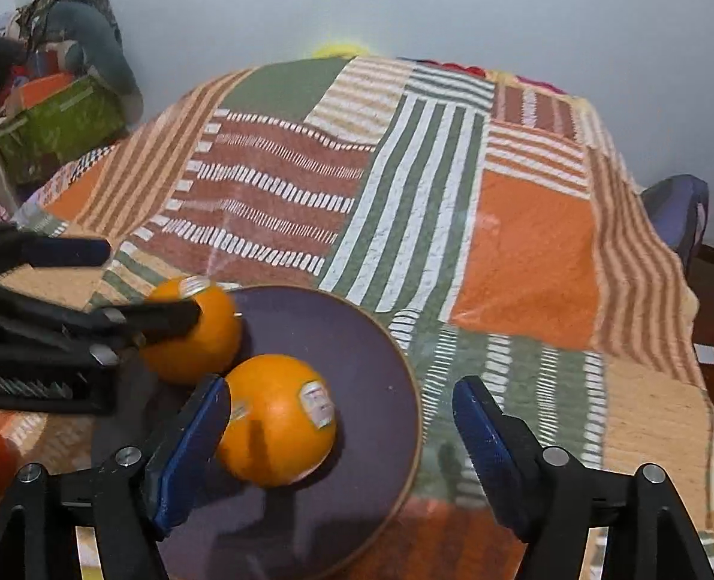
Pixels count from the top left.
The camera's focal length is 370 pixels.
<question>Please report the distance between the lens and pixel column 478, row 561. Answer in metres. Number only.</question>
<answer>0.133</answer>
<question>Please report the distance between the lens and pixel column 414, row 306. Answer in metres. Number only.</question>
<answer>0.254</answer>
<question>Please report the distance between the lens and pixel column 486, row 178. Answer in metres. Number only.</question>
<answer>0.324</answer>
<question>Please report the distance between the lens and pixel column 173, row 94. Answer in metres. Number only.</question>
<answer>1.173</answer>
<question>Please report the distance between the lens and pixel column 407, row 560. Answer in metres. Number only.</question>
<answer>0.135</answer>
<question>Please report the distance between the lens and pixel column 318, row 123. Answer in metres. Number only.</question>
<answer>0.363</answer>
